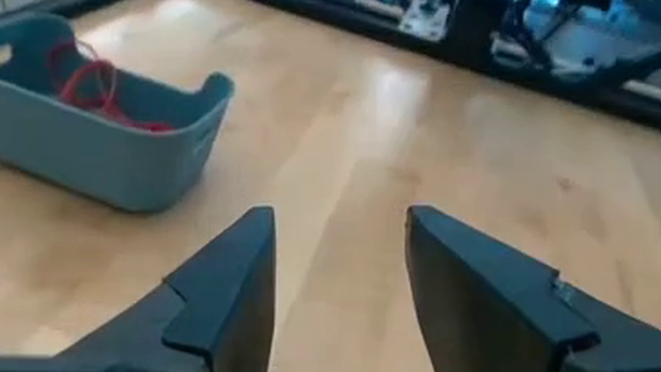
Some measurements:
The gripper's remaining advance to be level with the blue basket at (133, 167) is 18.9 centimetres.
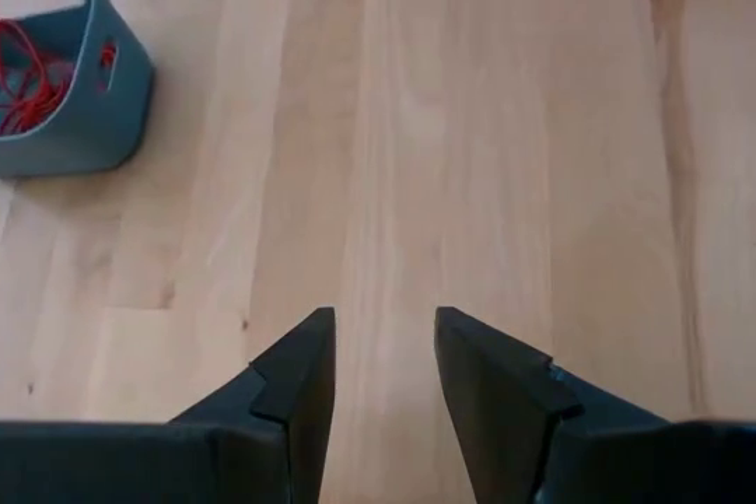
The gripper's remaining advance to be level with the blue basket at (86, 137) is 15.2 centimetres.
